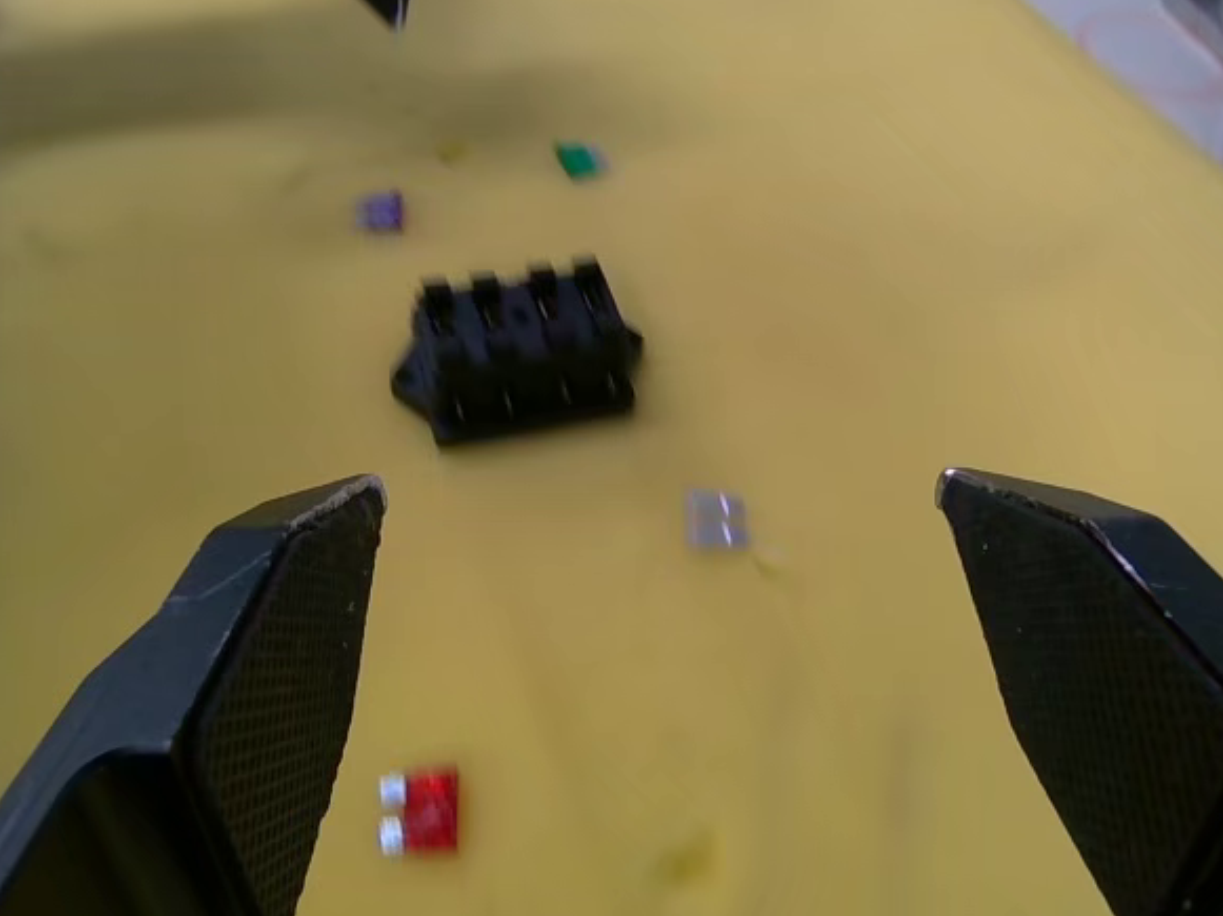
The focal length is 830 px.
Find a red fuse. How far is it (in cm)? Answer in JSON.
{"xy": [419, 807], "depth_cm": 18.9}
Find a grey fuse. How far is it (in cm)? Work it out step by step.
Pixel: (716, 519)
Endpoints: (687, 520), (746, 520)
Apparent span = 746 - 687 = 59 px
Physical span: about 1.6 cm
Depth = focal length * physical span / apparent span = 830 * 1.6 / 59 = 22.5 cm
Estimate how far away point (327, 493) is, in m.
0.09
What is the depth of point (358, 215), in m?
0.31
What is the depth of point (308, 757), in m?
0.07
